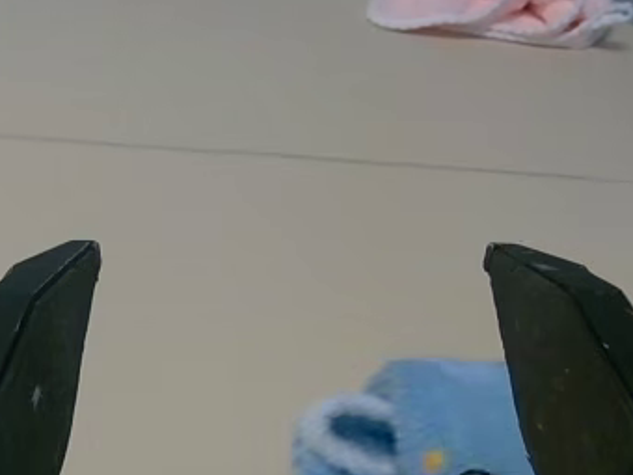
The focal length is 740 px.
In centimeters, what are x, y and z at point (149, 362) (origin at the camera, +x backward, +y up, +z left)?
(-27.6, -4.7, 6.3)

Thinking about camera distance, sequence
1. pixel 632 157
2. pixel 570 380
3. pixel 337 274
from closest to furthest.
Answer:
pixel 570 380, pixel 337 274, pixel 632 157

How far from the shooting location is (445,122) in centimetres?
50.1

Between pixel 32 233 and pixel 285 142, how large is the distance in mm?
169

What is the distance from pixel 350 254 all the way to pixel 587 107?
0.29 metres

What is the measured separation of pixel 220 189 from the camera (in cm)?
38.8

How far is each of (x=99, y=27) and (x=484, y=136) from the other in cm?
31.2

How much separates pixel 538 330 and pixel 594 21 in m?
0.63

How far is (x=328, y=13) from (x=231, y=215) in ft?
1.19

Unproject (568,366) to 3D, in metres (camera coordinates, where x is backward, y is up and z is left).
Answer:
(-0.101, -0.017, -0.032)

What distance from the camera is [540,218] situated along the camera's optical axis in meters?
0.41

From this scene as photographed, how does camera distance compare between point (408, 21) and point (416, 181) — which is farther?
point (408, 21)

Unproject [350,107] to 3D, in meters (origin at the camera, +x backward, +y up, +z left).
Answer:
(-0.499, 0.087, -0.022)

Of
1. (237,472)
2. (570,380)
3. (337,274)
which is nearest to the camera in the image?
(570,380)

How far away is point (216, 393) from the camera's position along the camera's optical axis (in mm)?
269

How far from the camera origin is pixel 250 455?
0.25m

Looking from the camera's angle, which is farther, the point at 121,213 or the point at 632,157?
the point at 632,157

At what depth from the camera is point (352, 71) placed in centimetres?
55.3

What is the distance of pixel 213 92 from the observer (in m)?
0.49

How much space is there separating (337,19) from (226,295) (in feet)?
1.34

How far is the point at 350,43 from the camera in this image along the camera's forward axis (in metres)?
0.61

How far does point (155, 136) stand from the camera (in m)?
0.43

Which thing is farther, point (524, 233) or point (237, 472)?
point (524, 233)
